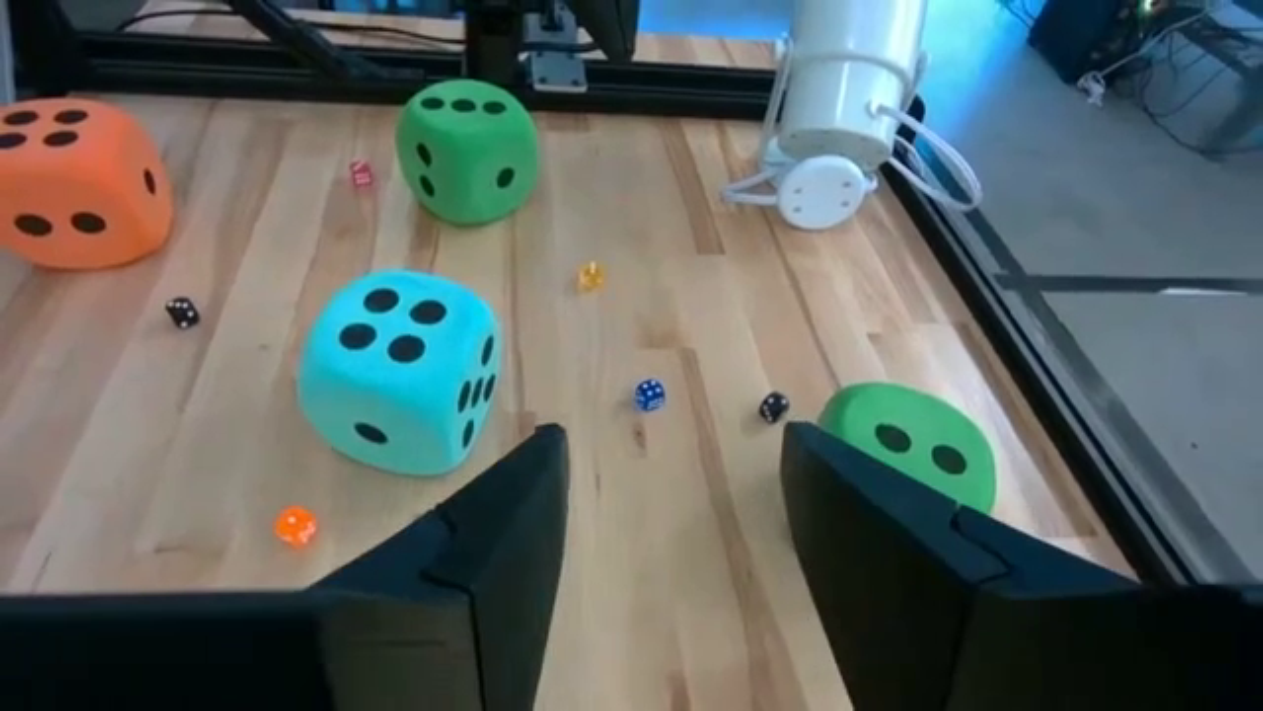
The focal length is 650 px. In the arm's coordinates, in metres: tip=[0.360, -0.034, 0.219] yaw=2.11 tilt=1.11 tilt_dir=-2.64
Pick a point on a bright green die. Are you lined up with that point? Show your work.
Bright green die: pixel (466, 141)
Spot straight below the gripper: below the image
Offset right in the image ≈ -0.112 m
Offset up in the image ≈ 0.346 m
Image right, in the arm's axes = (cos(yaw), sin(yaw)) = (cos(2.11), sin(2.11)) = (-0.513, 0.858)
Image up, in the arm's axes = (-sin(yaw), cos(yaw)) = (-0.858, -0.513)
Move = offset right · image right + offset up · image up = -0.112 · (-0.513, 0.858) + 0.346 · (-0.858, -0.513) = (-0.239, -0.274) m
New position = tip + move = (0.360, -0.034) + (-0.239, -0.274) = (0.121, -0.308) m
Distance to move = √((-0.239)² + (-0.274)²) = 0.364 m
Lined up (within 0.02 m)? 0.364 ≥ 0.02, so no
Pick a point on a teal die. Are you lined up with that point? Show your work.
Teal die: pixel (401, 348)
Spot straight below the gripper: below the image
Offset right in the image ≈ -0.109 m
Offset up in the image ≈ 0.150 m
Image right, in the arm's axes = (cos(yaw), sin(yaw)) = (cos(2.11), sin(2.11)) = (-0.513, 0.858)
Image up, in the arm's axes = (-sin(yaw), cos(yaw)) = (-0.858, -0.513)
Move = offset right · image right + offset up · image up = -0.109 · (-0.513, 0.858) + 0.150 · (-0.858, -0.513) = (-0.073, -0.170) m
New position = tip + move = (0.360, -0.034) + (-0.073, -0.170) = (0.287, -0.204) m
Distance to move = √((-0.073)² + (-0.170)²) = 0.185 m
Lined up (within 0.02 m)? 0.185 ≥ 0.02, so no
